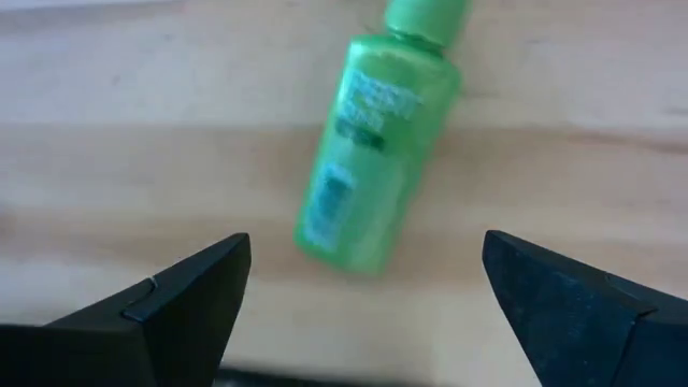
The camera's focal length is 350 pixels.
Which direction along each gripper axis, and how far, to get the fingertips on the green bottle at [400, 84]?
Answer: In gripper coordinates, the offset from the fingertips to the green bottle at [400, 84] is 0.7cm right, 5.0cm up and 1.6cm forward.
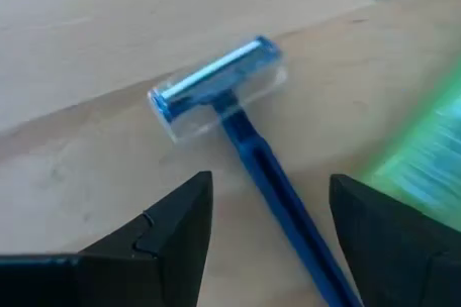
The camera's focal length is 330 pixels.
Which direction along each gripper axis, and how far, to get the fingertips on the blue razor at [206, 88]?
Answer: In gripper coordinates, the offset from the fingertips to the blue razor at [206, 88] is 2.2cm left, 3.0cm up and 1.4cm forward.
